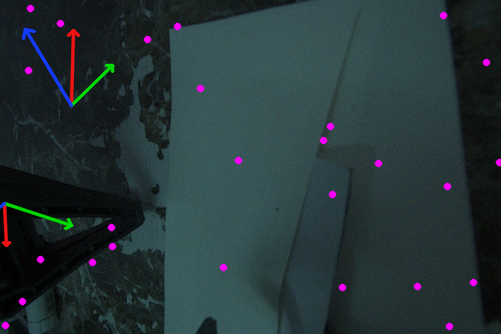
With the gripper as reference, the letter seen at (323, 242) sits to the right.
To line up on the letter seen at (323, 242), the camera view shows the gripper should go up.
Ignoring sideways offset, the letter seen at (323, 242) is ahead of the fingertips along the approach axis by 19 mm.
